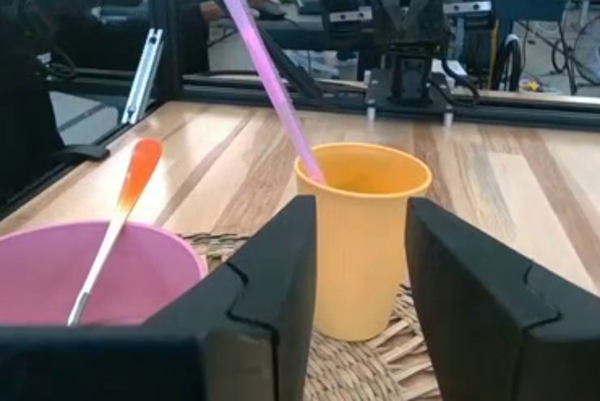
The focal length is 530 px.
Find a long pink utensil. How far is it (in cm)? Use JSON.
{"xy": [252, 34], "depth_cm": 22.0}
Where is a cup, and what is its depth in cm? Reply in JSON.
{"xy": [360, 231], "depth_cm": 27.7}
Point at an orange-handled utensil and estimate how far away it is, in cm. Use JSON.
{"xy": [138, 171], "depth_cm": 32.4}
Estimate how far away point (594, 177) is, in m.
0.564
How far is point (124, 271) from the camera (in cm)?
30.1
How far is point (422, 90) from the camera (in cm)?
72.7
